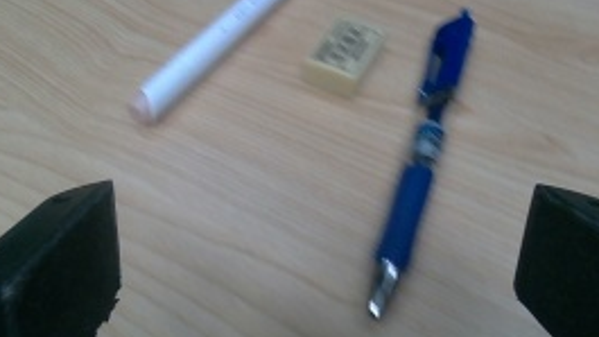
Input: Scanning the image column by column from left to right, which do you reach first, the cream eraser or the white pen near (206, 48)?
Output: The white pen
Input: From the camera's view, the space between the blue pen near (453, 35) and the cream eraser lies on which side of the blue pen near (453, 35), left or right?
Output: Left
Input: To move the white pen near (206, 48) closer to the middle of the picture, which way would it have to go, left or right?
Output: Right
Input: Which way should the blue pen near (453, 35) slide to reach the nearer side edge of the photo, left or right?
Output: Right
